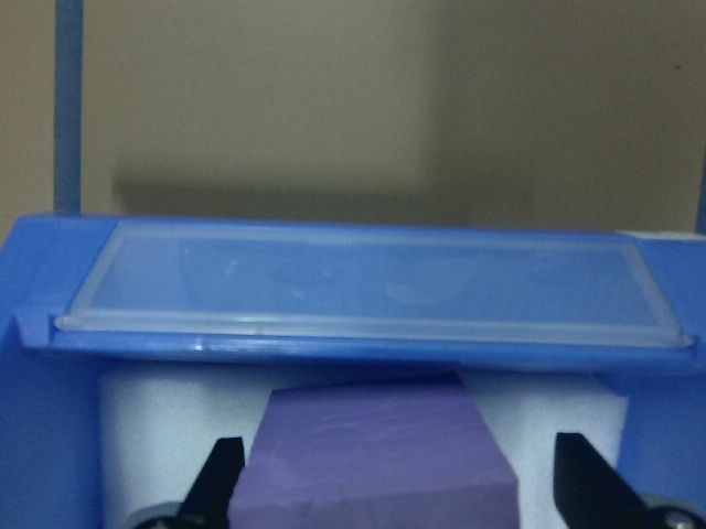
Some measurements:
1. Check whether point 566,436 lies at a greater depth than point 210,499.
Yes
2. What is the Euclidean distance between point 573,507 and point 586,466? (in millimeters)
15 millimetres
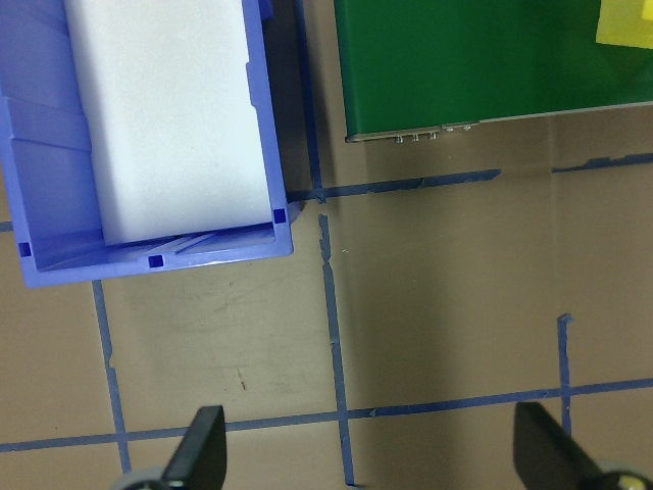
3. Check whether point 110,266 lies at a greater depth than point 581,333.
No
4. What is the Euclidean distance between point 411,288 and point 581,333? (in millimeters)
180 millimetres
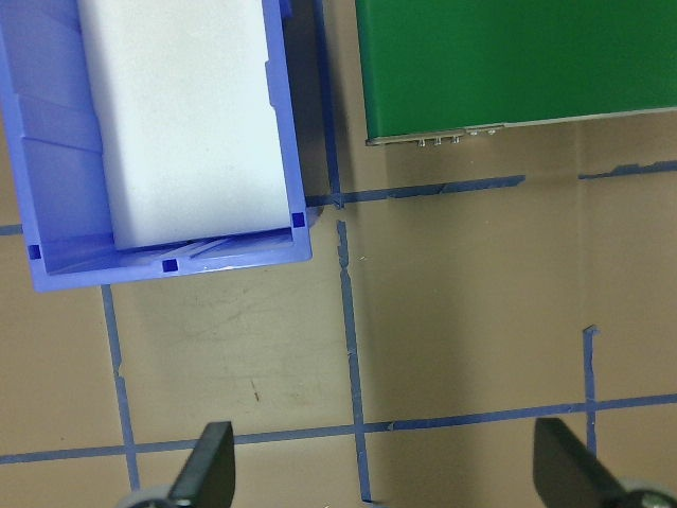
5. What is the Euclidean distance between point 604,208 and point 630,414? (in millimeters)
211 millimetres
